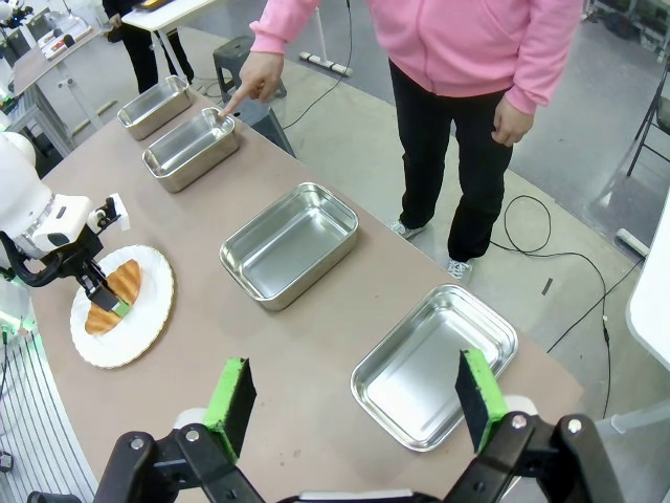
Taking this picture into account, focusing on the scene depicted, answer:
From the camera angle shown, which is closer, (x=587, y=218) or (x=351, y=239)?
(x=351, y=239)

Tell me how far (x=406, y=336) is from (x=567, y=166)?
1791mm

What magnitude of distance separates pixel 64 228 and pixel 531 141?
209.7cm

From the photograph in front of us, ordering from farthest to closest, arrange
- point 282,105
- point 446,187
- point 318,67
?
1. point 318,67
2. point 282,105
3. point 446,187

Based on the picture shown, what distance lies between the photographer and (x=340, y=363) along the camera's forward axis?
0.47m

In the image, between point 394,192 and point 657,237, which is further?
point 394,192

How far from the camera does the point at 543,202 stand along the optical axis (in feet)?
5.27

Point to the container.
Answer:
[191, 150]

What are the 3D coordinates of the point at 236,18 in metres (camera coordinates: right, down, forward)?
(-0.978, -2.361, 3.102)

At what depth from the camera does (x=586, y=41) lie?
7.794 ft

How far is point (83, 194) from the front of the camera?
0.74 m

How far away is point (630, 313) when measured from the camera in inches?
17.22

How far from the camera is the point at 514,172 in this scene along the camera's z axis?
1721 mm

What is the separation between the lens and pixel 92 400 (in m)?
0.48

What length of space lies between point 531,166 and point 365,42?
1.59 m

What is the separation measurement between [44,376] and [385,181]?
159.7 cm

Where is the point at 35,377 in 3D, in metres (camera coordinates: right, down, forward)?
(-0.722, 0.285, 0.669)

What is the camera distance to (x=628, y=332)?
3.993ft
